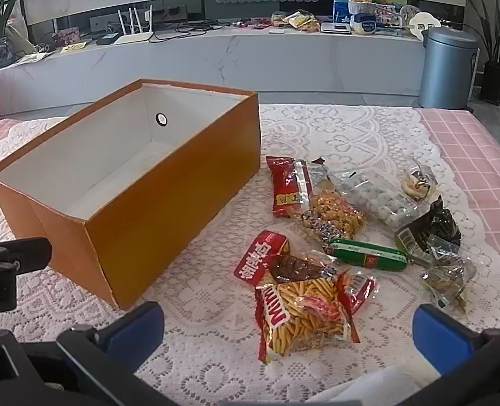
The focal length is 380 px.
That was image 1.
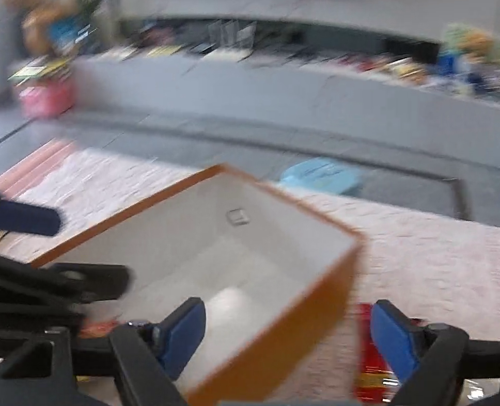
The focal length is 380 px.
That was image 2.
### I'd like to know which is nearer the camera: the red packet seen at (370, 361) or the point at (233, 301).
The nearer to the camera, of the red packet seen at (370, 361) and the point at (233, 301), is the red packet seen at (370, 361).

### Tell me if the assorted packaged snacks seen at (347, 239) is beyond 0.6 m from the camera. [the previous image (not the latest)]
Nope.

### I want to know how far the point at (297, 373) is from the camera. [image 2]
The point at (297, 373) appears at a camera distance of 0.37 m.

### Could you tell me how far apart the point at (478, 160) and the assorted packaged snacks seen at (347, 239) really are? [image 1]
distance from the point at (478, 160) to the assorted packaged snacks seen at (347, 239) is roughly 0.32 m

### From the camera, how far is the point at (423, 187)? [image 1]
The distance between the lens and the point at (423, 187) is 0.45 m.

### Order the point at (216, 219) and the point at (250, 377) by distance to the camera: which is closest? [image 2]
Out of the point at (216, 219) and the point at (250, 377), closest to the camera is the point at (250, 377).

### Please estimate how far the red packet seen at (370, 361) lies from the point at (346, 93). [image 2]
The direct distance between the red packet seen at (370, 361) and the point at (346, 93) works out to 1.47 m.

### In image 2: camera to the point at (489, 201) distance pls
From the lens, the point at (489, 201) is about 1.33 m away.

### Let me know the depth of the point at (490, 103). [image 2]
The camera is separated from the point at (490, 103) by 1.41 m.

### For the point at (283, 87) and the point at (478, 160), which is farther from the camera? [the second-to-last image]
Of the point at (283, 87) and the point at (478, 160), the one with the larger depth is the point at (283, 87).

